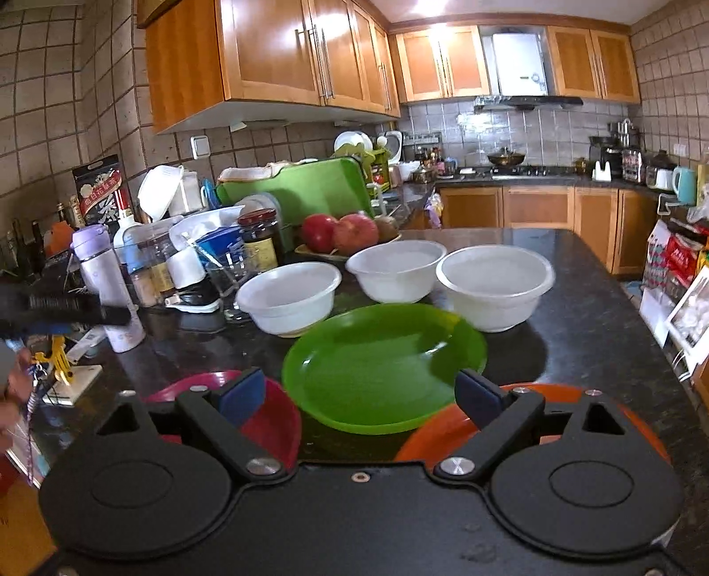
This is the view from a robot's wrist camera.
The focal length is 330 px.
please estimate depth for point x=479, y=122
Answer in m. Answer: Approx. 2.58 m
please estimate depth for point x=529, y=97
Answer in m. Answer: Approx. 2.03 m
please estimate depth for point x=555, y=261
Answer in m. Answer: Approx. 0.47 m
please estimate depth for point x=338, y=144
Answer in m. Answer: Approx. 1.90 m
